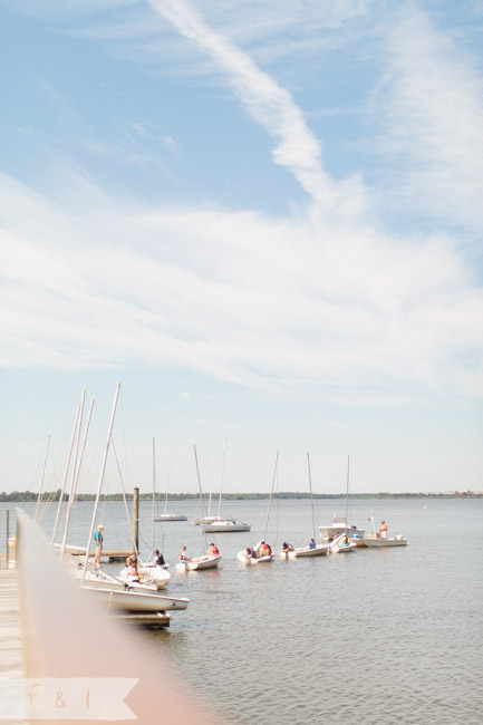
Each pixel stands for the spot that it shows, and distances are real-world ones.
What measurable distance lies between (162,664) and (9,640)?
56.4ft

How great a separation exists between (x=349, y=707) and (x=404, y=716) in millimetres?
1591

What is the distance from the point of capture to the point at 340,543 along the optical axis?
233ft

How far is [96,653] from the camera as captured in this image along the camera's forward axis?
6.24 ft

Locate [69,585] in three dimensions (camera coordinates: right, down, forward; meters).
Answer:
(-0.72, 0.93, 2.88)

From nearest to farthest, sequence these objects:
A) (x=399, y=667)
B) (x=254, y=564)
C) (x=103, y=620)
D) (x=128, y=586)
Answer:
(x=103, y=620) < (x=399, y=667) < (x=128, y=586) < (x=254, y=564)

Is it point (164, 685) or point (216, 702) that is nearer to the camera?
point (164, 685)

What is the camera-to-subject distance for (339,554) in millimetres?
69500

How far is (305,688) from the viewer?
21.8 metres

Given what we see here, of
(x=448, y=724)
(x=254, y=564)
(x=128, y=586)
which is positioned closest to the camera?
(x=448, y=724)

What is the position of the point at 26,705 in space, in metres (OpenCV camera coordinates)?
(-0.93, 1.48, 2.99)

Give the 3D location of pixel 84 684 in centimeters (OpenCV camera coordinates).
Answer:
(-48, 99, 212)

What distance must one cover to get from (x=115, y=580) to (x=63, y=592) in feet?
99.6

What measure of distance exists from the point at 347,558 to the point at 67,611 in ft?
221

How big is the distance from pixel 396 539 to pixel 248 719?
63797 millimetres

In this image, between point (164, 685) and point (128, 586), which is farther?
point (128, 586)

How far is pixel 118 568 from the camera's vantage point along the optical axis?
5384 cm

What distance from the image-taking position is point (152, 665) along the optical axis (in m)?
1.86

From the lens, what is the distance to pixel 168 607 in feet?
95.9

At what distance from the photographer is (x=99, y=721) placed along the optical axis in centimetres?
195

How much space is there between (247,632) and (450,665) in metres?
9.20

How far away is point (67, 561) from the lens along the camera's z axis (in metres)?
41.4

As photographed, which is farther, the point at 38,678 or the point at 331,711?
the point at 331,711
